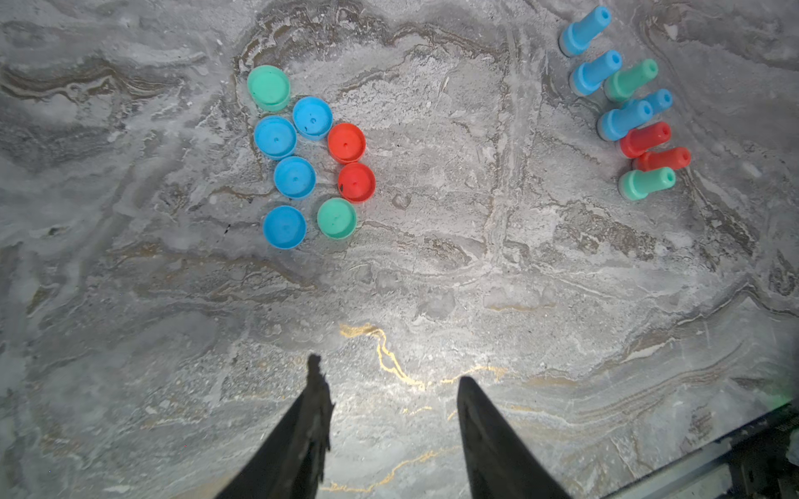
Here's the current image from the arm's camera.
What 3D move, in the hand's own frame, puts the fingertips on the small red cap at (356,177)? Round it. 3 centimeters to the left, 3 centimeters up and 13 centimeters forward
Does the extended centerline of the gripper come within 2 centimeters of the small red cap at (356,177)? no
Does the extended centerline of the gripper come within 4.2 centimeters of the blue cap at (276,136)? no
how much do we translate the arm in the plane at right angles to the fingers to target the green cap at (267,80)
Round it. 8 centimeters to the left and 9 centimeters up
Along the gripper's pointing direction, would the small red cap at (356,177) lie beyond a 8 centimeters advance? yes
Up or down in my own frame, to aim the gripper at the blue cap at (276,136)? up
